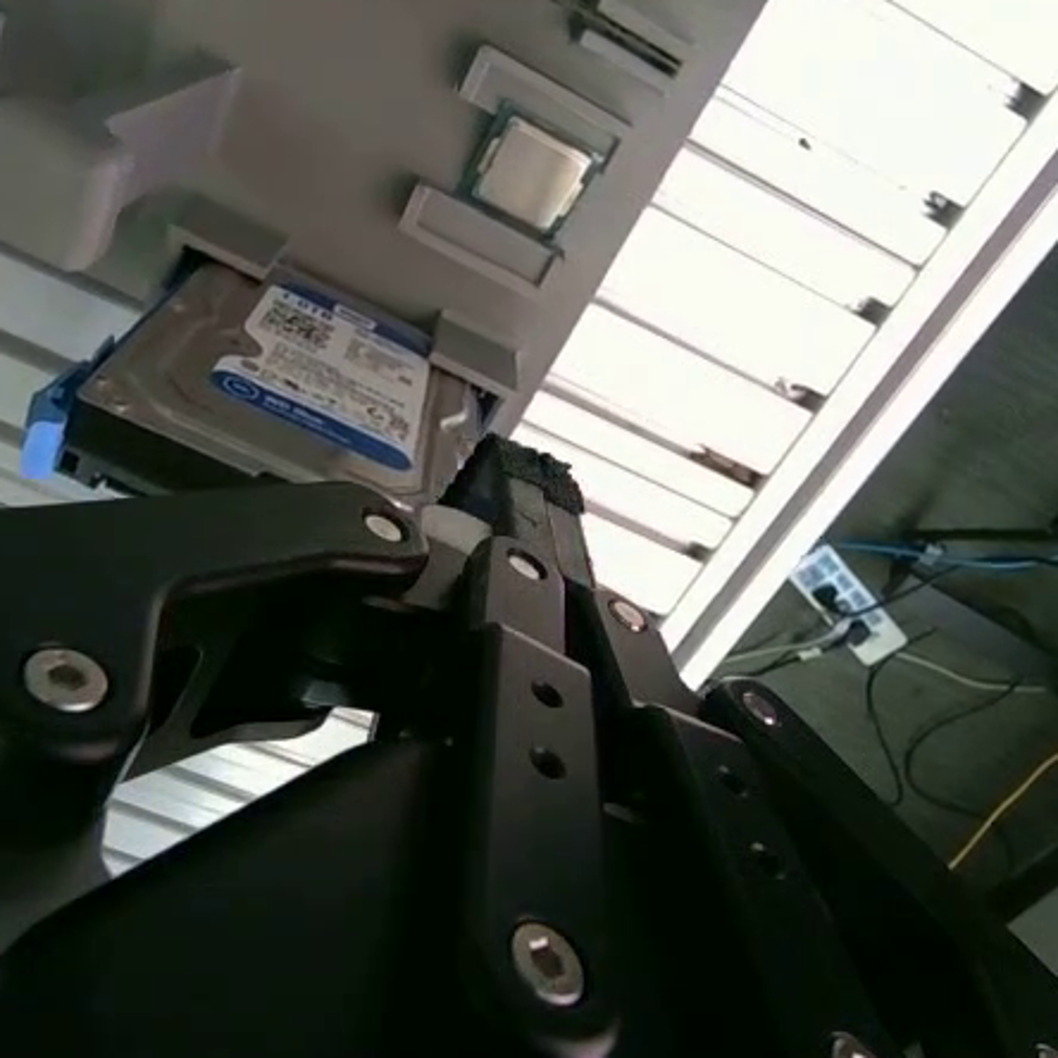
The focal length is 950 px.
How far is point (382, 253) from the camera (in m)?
0.340
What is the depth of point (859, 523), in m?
1.348
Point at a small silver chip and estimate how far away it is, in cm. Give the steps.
Pixel: (534, 175)
Opposite edges: (484, 151), (578, 198)
Size in pixels = sqrt((578 - 484)^2 + (198 - 151)^2) = 105 px
Physical size ≈ 3.5 cm
Depth = focal length * physical size / size in pixels = 950 * 3.5 / 105 = 31.7 cm
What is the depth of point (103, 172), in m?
0.200
